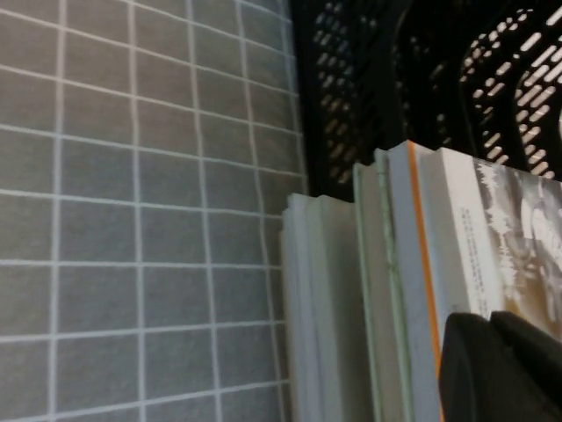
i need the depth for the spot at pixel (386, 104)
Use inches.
Maybe 14.7 in.
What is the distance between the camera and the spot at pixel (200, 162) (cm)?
Roughly 39.6 cm.
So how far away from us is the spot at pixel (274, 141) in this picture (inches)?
Somewhere near 17.7 in.
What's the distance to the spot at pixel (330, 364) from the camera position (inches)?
That's 12.7 in.
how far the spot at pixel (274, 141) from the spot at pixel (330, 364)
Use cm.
It comes to 20.1 cm.
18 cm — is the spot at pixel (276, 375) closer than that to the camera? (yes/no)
No.
